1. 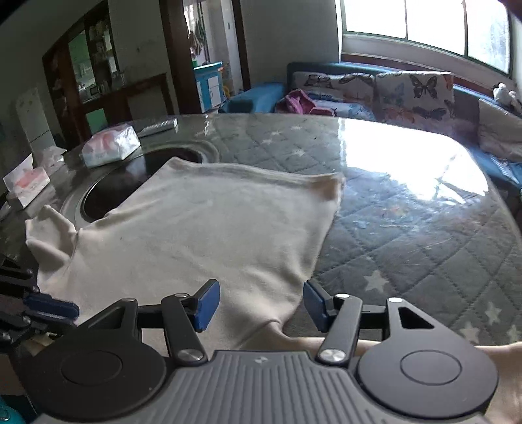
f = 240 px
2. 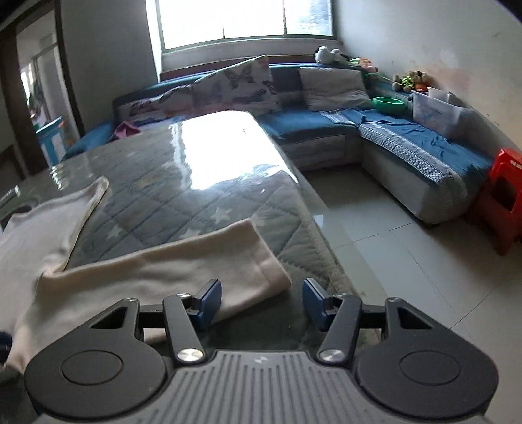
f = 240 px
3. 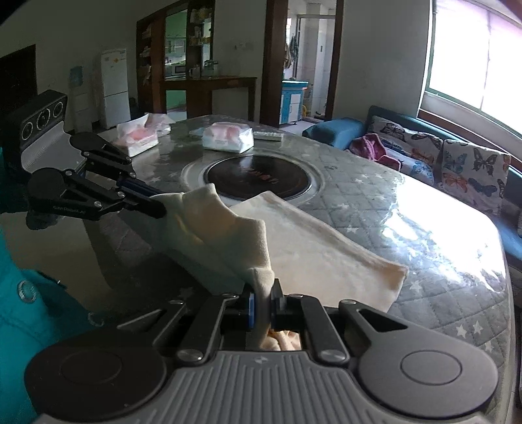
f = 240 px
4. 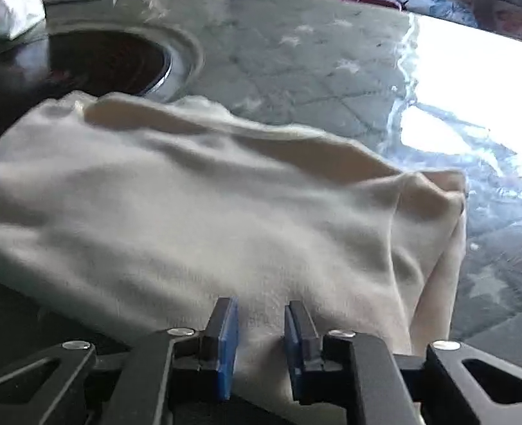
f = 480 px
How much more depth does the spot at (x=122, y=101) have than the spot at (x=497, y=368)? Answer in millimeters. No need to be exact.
roughly 209 mm
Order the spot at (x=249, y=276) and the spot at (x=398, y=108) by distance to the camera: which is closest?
the spot at (x=249, y=276)
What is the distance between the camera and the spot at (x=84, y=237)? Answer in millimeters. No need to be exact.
roughly 202 mm
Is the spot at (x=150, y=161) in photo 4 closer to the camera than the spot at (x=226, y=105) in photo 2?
yes
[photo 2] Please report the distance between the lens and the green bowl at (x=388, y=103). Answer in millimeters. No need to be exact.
roughly 1509 mm
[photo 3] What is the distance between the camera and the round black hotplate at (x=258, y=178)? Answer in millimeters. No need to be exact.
roughly 542 mm
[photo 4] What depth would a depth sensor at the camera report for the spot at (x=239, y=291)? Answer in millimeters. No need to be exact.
roughly 184 mm
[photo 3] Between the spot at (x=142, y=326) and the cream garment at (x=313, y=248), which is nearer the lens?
the spot at (x=142, y=326)
